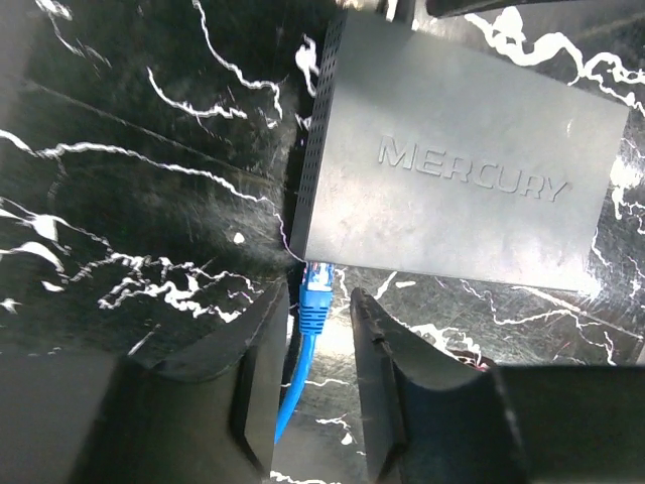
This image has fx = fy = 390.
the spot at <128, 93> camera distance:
150 mm.
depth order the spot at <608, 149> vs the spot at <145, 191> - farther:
The spot at <608, 149>.
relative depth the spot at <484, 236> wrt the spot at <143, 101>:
33 mm.
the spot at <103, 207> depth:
155 mm.
